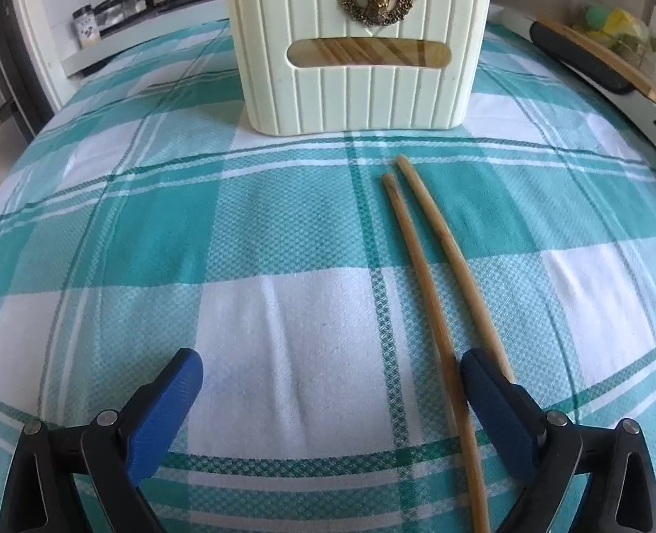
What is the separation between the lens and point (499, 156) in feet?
0.586

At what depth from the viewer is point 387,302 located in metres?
0.124

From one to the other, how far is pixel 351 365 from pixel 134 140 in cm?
24.3

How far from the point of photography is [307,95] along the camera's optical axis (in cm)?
16.6

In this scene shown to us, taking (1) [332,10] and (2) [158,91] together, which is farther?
(2) [158,91]

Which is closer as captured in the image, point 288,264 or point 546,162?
point 288,264

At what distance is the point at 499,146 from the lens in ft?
0.606

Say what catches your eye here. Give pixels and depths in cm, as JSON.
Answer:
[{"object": "checked tablecloth", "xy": [180, 233], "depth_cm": 14.8}]

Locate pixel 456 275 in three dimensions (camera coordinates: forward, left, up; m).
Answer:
(0.129, -0.056, -0.004)

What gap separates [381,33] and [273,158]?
0.098 metres

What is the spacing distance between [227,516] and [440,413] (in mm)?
86

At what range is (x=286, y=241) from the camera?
142mm

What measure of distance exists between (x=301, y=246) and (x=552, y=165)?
19.4 cm

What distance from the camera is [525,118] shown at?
0.212 meters

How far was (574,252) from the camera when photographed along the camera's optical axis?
5.32 inches

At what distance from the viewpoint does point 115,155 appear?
199mm

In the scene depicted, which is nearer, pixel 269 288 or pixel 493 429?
pixel 493 429

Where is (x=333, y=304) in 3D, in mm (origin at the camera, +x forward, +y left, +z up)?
(124, -2, -15)
